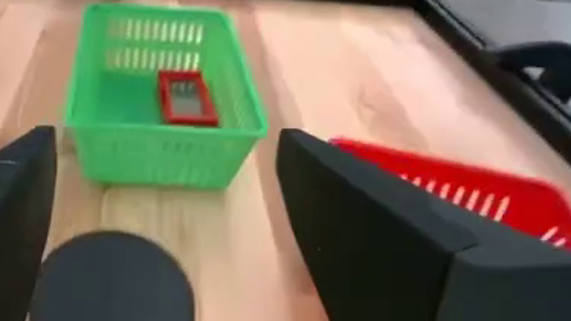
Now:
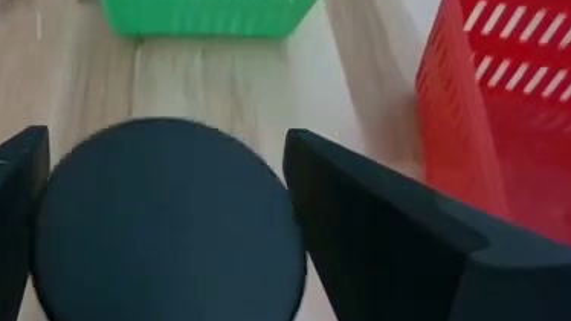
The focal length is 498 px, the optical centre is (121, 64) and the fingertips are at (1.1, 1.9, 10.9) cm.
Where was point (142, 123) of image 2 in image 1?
[109, 234]
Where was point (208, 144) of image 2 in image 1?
[159, 258]
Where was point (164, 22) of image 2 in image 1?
[127, 173]
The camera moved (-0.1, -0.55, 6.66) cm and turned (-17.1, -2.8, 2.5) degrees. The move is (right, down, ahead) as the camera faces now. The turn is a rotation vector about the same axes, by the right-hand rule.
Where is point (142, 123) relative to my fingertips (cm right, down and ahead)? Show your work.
Same point in image 1: (109, 234)
Lens distortion: small
Without the rotation = (109, 234) rotated by (17.1, 2.8, -2.5) degrees = (137, 79)
Parallax in y = 79 - 123 = -44 px
Pixels from centre = 79 - 64 = 15 px
Depth = (focal length × move down - pixels from centre × move ahead) / parallax = (498 × (-0.55) - 15 × 6.66) / (-44) = (-273.9 - 99.9) / (-44) = -373.8 / (-44) = 8.5 cm
Right of the camera = (x - centre x) × depth / focal length = (142 - 121) × 8.5 / 498 = 0.4 cm
Down from the camera = (y - centre y) × depth / focal length = (123 - 64) × 8.5 / 498 = 1.0 cm
From the fingertips = (right, down, depth) - fingertips = (0.4, 1.0, 8.5) - (1.1, 1.9, 10.9) = (-0.7, -0.9, -2.4) cm
Would the fingertips close on that exact spot? maybe
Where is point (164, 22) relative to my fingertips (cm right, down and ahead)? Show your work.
Same point in image 1: (127, 173)
Lens distortion: small
Without the rotation = (127, 173) rotated by (17.1, 2.8, -2.5) degrees = (153, 22)
Parallax in x = 153 - 164 = -11 px
Pixels from centre = 153 - 121 = 32 px
Depth = (focal length × move right - pixels from centre × move ahead) / parallax = (498 × (-0.1) - 32 × 6.66) / (-11) = (-49.8 - 213.12) / (-11) = -262.92 / (-11) = 23.9 cm
Right of the camera = (x - centre x) × depth / focal length = (164 - 121) × 23.9 / 498 = 2.1 cm
Down from the camera = (y - centre y) × depth / focal length = (22 - 64) × 23.9 / 498 = -2.0 cm
From the fingertips = (right, down, depth) - fingertips = (2.1, -2.0, 23.9) - (1.1, 1.9, 10.9) = (1.0, -3.9, 13.0) cm
Would the fingertips close on that exact spot? no
